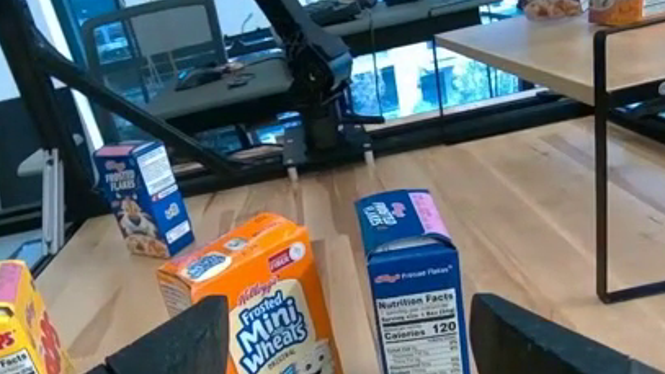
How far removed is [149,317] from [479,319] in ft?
1.385

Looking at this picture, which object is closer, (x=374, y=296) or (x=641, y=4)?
(x=374, y=296)

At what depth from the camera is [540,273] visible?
16.53 inches

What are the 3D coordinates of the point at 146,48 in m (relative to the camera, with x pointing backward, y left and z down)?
(-1.736, 0.608, -0.450)

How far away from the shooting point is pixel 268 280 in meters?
0.268

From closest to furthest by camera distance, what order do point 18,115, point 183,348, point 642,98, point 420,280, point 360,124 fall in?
point 183,348, point 420,280, point 642,98, point 360,124, point 18,115

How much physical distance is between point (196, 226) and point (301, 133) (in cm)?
25.8

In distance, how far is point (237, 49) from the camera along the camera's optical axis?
3390 mm

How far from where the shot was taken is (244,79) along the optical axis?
125.9 cm

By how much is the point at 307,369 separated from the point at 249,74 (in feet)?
3.572

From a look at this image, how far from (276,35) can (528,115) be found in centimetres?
36.9

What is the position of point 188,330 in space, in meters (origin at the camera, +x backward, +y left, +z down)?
(-0.085, 0.024, 0.024)

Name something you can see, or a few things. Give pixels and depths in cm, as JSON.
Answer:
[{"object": "orange box", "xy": [255, 356], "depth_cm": 26.7}, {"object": "blue box", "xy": [414, 314], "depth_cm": 24.5}]

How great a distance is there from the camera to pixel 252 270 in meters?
0.261

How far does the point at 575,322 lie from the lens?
35.8cm

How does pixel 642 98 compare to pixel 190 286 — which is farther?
pixel 642 98

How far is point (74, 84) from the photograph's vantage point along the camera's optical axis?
2.276ft

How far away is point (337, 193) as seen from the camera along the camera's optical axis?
0.661 m
